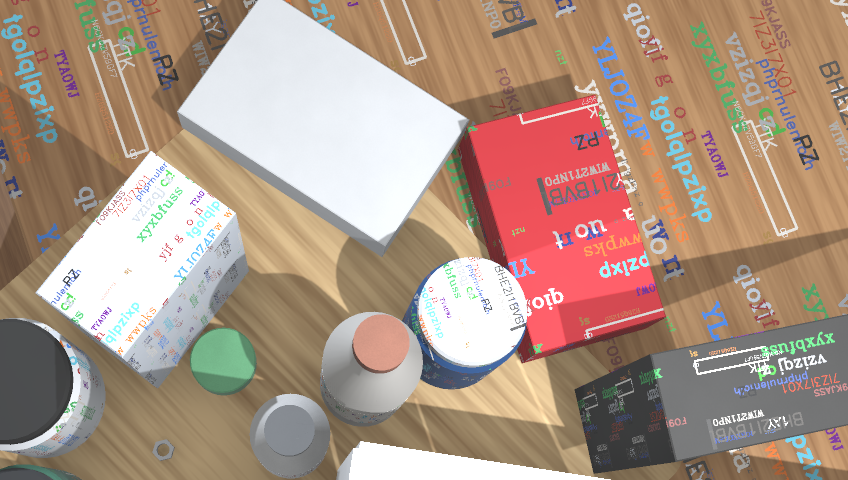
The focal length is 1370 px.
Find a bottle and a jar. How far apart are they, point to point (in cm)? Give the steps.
Bottle: at (369, 368), depth ≈ 72.5 cm
Jar: at (466, 321), depth ≈ 82.8 cm
Gap across the image ≈ 5.8 cm
Depth gap = 82.8 - 72.5 = 10.3 cm
Total distance = √(gap across the image² + depth gap²) = √(5.8² + 10.3²) = 11.8 cm
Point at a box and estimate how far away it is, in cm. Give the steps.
Pixel: (150, 269)
Opposite edges: (96, 341), (209, 194)
Size in pixels = √((209 - 96)² + (341 - 194)²) = 185 px
Real size ≈ 10.3 cm
Distance from the camera = focal length × real size / size in pixels = 1370 × 10.3 / 185 = 76.3 cm
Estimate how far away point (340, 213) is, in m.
0.931
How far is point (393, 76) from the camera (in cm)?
95.3
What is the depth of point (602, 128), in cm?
93.9
